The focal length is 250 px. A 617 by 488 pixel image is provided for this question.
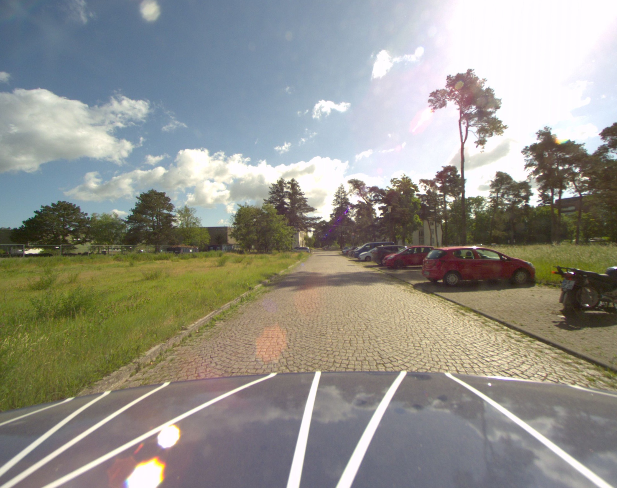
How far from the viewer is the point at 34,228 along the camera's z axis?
73.2 metres

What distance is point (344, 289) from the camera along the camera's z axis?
975cm

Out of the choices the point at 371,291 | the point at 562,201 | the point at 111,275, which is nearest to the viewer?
the point at 371,291

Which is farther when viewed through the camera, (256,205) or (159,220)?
(159,220)

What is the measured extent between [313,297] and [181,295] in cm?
442

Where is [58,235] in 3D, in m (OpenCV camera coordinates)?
(-70.36, -2.38, 74.46)

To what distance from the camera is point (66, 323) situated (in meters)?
5.00

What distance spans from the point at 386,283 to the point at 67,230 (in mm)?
97649

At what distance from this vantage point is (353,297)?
8.15 m

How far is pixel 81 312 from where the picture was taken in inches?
201

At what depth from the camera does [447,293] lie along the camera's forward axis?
29.9 feet

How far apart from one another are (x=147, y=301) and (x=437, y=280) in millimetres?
9555

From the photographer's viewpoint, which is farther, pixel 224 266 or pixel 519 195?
pixel 519 195

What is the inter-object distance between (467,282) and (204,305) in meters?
8.78

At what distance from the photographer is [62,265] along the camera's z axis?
24308mm

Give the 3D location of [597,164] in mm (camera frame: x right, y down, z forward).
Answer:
(44960, -12271, 37253)

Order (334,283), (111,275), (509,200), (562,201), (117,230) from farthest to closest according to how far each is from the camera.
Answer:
1. (117,230)
2. (509,200)
3. (562,201)
4. (111,275)
5. (334,283)

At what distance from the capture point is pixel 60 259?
26.0 metres

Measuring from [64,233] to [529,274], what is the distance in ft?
331

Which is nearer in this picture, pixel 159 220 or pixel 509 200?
pixel 509 200

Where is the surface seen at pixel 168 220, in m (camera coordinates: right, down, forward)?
(-40.99, -6.85, 76.67)

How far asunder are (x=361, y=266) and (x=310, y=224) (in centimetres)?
4585

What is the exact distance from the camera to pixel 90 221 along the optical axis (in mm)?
82089
